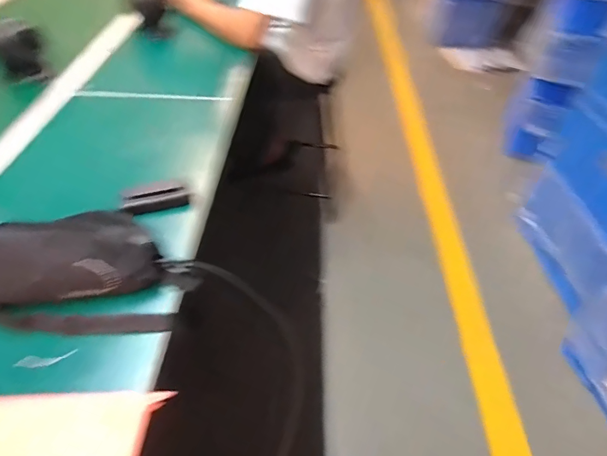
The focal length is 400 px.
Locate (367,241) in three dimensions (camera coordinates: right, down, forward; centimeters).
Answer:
(25.2, 5.5, 159.8)

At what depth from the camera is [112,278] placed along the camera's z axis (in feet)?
1.591

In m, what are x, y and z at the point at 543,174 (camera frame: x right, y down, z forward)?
(0.890, -0.197, 1.493)

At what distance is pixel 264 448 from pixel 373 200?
118.2 centimetres

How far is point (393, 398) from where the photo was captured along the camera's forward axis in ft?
4.370

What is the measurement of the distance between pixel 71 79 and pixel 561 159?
5.033 feet

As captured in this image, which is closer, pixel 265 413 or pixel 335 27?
pixel 265 413

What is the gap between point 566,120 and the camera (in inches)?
57.15

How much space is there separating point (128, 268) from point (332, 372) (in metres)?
1.093

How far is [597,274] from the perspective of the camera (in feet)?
4.107

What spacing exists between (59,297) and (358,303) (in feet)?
3.830

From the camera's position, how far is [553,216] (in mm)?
1444

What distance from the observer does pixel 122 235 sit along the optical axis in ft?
1.684

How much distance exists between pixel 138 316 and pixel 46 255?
12.4 centimetres

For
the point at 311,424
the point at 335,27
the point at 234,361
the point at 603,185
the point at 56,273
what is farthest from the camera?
the point at 603,185

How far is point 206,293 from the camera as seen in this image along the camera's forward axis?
20.95 inches

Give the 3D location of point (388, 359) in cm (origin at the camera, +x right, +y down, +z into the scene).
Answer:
(29.9, 45.9, 140.9)

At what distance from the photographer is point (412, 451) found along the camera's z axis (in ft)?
3.976

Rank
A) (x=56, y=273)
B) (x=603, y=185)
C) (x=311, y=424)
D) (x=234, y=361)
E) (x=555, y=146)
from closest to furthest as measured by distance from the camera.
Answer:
1. (x=56, y=273)
2. (x=234, y=361)
3. (x=311, y=424)
4. (x=603, y=185)
5. (x=555, y=146)

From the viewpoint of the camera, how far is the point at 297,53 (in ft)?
3.538

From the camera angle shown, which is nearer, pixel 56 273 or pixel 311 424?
pixel 56 273

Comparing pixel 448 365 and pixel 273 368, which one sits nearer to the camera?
pixel 273 368

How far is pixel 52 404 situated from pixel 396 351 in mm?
1186
